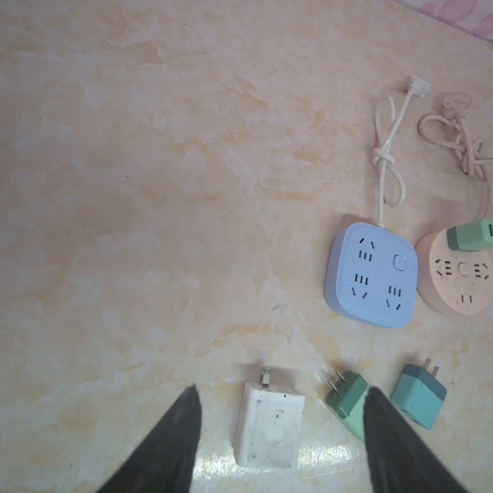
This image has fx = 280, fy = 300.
1. Someone told to hand over the left one of the loose green plug near column 346, row 399 and the white plug near column 269, row 426, as seen in this photo, gives the loose green plug near column 346, row 399. Was that wrong?
Yes.
2. Starting from the centre of the picture, which direction leads toward the loose green plug near column 346, row 399, left or right?
Right.
3. Spin the picture a full turn in its own plane. Which side of the white plug near column 269, row 426 is the teal plug near column 419, row 401 on then, left or right?
Right.
4. Which side of the teal plug near column 419, row 401 do I nudge, right or left, so it ends up closer to the middle of the image?
Right.
